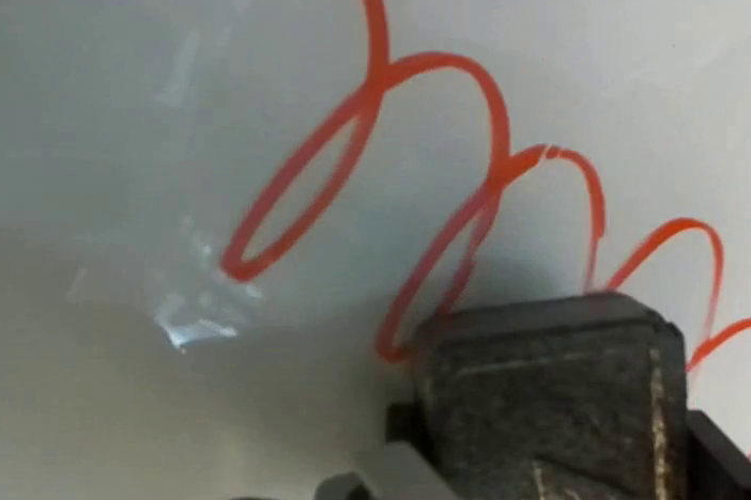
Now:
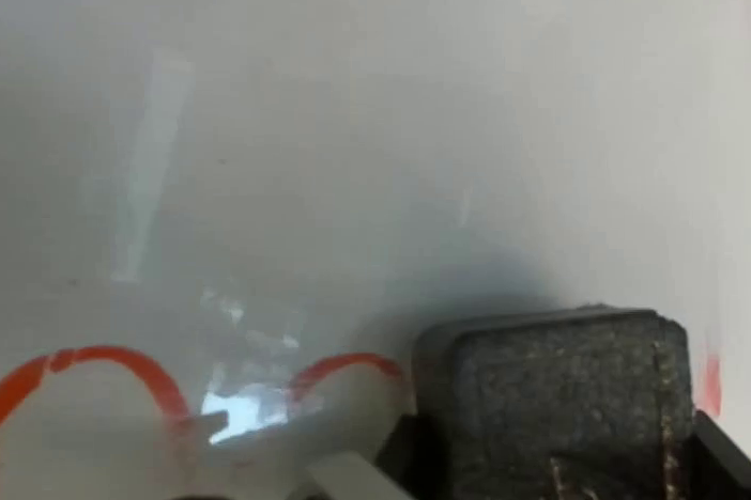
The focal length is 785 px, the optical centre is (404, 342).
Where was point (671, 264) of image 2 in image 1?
out of view
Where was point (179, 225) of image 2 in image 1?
[638, 87]
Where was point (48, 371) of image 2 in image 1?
[540, 159]
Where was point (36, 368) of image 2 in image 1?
[535, 154]
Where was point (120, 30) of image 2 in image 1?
out of view
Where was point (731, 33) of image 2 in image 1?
out of view
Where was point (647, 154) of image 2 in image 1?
out of view
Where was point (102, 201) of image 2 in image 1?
[605, 52]
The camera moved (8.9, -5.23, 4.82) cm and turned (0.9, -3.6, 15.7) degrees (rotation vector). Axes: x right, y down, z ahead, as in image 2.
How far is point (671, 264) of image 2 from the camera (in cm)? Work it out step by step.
In image 1: out of view, so can't triangulate
Depth by eye ≈ 18.8 cm
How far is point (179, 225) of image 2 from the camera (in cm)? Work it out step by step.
In image 1: (638, 87)
Lens distortion: small
With the camera's turn undone = (638, 87) rotated by (-0.9, 3.6, -15.7) degrees = (613, 35)
Shift in x = 613 − 179 = 434 px
Pixels from centre = 613 − 404 = 209 px
Depth = (focal length × move right − pixels from centre × move ahead) / shift = (785 × 8.9 − 209 × 4.82) / 434 = (6986.5 − 1007.38) / 434 = 5979.12 / 434 = 13.8 cm
